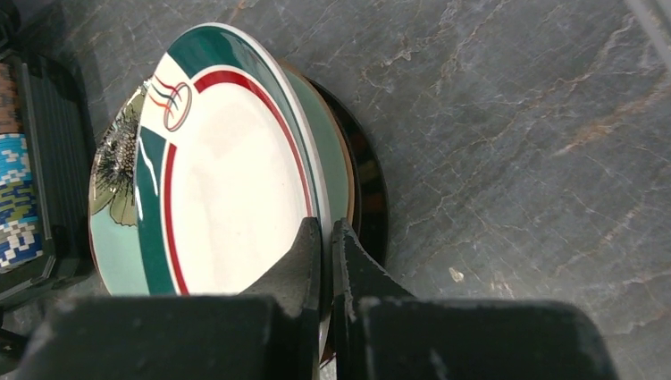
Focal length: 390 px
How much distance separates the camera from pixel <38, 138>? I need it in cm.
30.2 centimetres
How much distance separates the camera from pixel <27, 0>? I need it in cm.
39.1 centimetres
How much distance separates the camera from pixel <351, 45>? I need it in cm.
27.8 centimetres
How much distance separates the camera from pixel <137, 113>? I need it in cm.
26.6 centimetres
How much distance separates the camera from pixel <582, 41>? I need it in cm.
22.9 centimetres
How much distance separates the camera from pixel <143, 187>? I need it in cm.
26.1 centimetres
